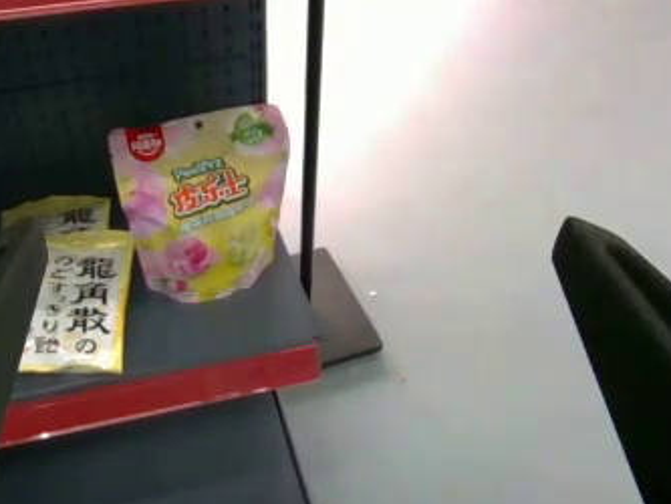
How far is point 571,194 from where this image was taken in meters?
1.740

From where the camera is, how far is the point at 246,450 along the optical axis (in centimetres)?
105.6

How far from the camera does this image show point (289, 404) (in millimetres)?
1217

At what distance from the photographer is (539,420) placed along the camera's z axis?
4.169 ft

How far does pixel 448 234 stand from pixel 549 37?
999mm

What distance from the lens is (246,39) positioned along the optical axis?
2.522 feet

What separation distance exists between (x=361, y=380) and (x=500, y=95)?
1087mm

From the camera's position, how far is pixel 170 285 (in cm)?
70.6

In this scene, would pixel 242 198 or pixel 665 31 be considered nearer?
pixel 242 198

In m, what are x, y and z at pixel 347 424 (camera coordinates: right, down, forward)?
(0.018, 0.314, 1.207)

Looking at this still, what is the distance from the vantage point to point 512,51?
2155 millimetres

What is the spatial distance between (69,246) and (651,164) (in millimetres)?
1610

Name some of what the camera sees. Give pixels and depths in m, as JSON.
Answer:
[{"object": "pale green bag", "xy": [200, 202], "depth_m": 0.650}]

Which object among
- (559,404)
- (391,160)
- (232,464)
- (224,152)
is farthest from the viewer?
(391,160)

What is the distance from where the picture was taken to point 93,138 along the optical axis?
2.560 ft

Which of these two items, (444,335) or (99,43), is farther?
(444,335)

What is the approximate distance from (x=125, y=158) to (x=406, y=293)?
3.056 feet

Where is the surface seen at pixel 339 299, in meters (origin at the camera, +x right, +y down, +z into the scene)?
(0.003, 0.099, 1.371)
